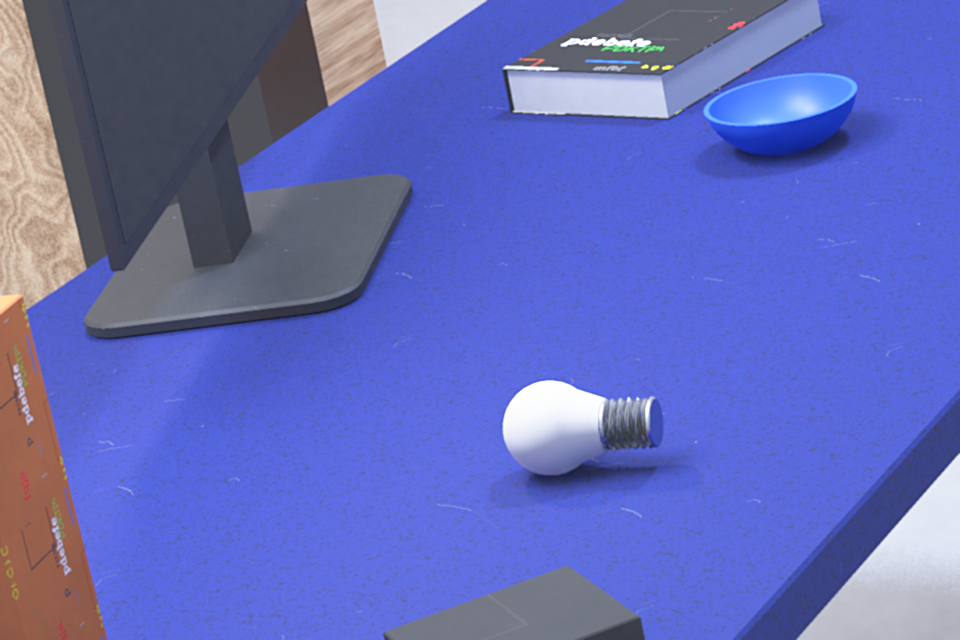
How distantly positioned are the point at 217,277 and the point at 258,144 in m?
1.98

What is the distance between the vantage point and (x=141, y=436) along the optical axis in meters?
1.94

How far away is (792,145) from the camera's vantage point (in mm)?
2166

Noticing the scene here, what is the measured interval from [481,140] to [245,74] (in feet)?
0.65

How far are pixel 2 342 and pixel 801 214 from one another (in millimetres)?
668

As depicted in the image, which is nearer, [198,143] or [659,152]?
[198,143]

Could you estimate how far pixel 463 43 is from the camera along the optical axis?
2.56 metres

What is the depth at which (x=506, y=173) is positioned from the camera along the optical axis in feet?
7.40

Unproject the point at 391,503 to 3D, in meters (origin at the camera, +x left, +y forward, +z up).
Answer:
(0.044, 1.788, -0.091)

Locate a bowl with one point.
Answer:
(782, 112)

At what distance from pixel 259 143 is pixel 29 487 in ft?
8.42

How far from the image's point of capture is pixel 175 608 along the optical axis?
1.72 m

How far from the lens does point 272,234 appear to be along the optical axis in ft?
7.20

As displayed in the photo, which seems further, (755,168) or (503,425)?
(755,168)

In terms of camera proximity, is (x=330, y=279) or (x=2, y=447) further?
(x=330, y=279)

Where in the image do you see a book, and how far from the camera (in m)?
(655, 56), 2.323 m

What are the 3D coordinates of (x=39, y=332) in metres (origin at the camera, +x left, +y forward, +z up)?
(0.262, 2.136, -0.007)

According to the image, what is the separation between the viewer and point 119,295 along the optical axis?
214.1 centimetres

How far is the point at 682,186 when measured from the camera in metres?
2.17
